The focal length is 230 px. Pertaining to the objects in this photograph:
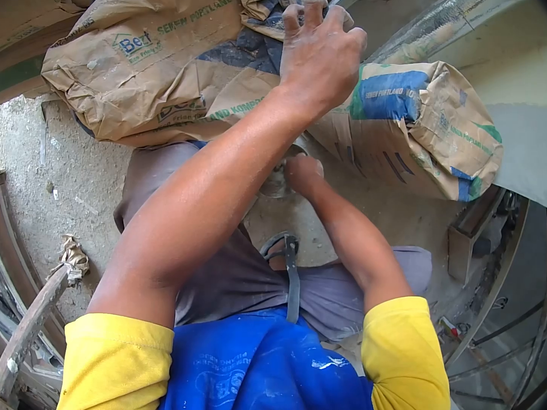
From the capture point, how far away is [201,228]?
180 millimetres

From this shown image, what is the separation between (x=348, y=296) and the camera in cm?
43.4

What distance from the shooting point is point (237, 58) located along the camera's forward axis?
23.8 cm

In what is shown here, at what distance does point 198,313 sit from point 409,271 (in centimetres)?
40.4

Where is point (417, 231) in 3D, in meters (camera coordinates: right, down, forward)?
(0.712, 0.127, 0.978)

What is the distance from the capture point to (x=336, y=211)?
38.2 cm

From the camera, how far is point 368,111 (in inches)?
15.70

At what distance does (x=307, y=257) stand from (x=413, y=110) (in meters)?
0.64

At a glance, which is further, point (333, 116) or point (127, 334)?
point (333, 116)

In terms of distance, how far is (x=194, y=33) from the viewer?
8.07 inches

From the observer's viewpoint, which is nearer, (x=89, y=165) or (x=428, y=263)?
(x=428, y=263)

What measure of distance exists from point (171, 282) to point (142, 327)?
0.05 m

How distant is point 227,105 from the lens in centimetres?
25.0

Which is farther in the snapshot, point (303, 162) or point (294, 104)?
point (303, 162)

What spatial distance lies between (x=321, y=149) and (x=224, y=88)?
1.614 ft

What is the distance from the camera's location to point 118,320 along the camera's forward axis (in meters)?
0.13

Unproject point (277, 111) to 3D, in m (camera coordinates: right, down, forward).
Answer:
(0.005, -0.084, 0.196)

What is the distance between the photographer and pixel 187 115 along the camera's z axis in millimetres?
235

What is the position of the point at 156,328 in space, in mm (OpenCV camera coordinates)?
(-89, 99, 147)

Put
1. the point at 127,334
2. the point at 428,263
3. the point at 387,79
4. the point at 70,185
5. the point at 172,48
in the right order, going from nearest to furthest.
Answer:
the point at 127,334
the point at 172,48
the point at 387,79
the point at 428,263
the point at 70,185

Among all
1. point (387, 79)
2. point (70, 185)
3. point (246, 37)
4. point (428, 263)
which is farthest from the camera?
point (70, 185)

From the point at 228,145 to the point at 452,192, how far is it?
0.43m

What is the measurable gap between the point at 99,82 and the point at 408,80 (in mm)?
401
